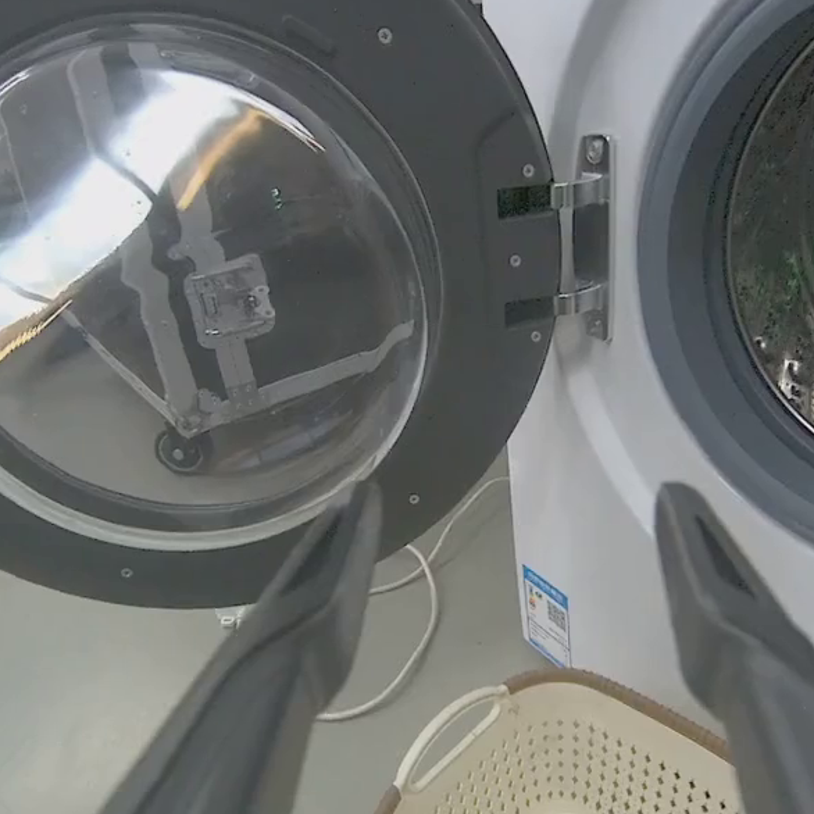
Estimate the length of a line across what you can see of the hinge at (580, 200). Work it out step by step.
Real size ≈ 11.8 cm
Endpoints: (580, 315), (581, 139)
Size in pixels = √((581 - 580)² + (315 - 139)²) = 176 px
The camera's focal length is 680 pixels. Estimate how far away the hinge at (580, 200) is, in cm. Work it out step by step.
Depth = focal length × real size / size in pixels = 680 × 11.8 / 176 = 45.6 cm
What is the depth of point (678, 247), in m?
0.446
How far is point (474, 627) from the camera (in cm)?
84.6
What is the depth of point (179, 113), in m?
0.341
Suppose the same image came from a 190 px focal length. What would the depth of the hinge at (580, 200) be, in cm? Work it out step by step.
Depth = focal length × real size / size in pixels = 190 × 11.8 / 176 = 12.7 cm
